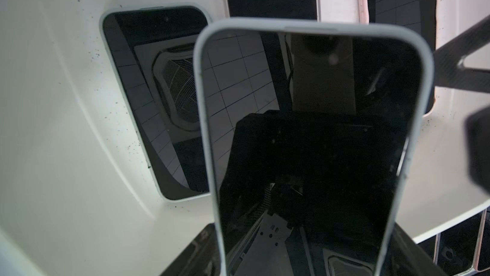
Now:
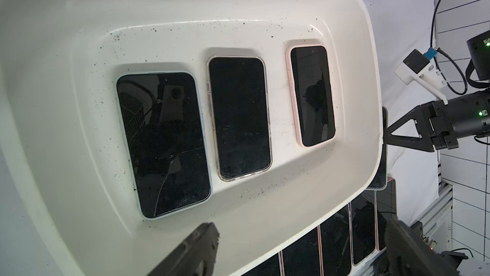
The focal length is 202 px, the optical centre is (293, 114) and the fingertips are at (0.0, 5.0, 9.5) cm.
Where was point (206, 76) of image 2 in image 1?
[224, 11]
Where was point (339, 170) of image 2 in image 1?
[438, 172]
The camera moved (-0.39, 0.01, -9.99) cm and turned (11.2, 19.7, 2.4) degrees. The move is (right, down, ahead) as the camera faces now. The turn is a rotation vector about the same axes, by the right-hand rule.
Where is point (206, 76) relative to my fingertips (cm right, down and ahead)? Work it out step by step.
In image 1: (224, 11)
Lens distortion: small
With the camera's turn undone = (224, 11) rotated by (-11.2, -19.7, -2.4) degrees = (138, 47)
Disparity in x = 138 - 206 = -68 px
Pixels from centre = 138 - 293 = -155 px
Depth = (focal length * move right - pixels from centre * move ahead) / disparity = (202 * (-0.39) - (-155) * (-9.99)) / (-68) = (-78.78 - 1548.45) / (-68) = -1627.23 / (-68) = 23.9 cm
Right of the camera: about -10.3 cm
Down from the camera: about -4.2 cm
From the fingertips = (right, down, depth) - fingertips = (-10.3, -4.2, 23.9) - (0.0, 5.0, 9.5) = (-10.3, -9.2, 14.4) cm
Between the fingers? no
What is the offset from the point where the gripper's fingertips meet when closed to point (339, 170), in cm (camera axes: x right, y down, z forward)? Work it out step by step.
In image 1: (438, 172)
Lens distortion: small, but non-square pixels can throw off triangulation
Depth: about 33.8 cm
Right of the camera: about 7.8 cm
Down from the camera: about 8.7 cm
From the fingertips = (right, down, depth) - fingertips = (7.8, 8.7, 33.8) - (0.0, 5.0, 9.5) = (7.8, 3.7, 24.3) cm
Between the fingers? no
